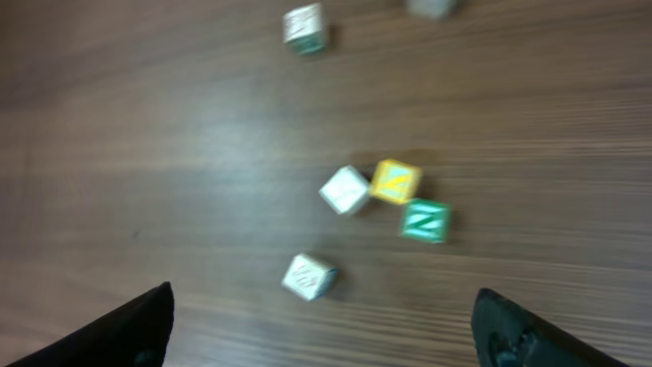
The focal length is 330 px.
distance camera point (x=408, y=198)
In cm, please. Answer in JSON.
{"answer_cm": 26.2}
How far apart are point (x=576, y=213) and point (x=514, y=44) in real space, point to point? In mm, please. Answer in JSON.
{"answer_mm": 148}
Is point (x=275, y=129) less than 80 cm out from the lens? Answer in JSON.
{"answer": true}
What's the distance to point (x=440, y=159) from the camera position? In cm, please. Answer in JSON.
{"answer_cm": 28.7}
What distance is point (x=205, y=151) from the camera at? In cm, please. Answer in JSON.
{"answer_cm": 36.9}
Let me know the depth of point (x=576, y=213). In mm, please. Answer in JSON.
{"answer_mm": 249}
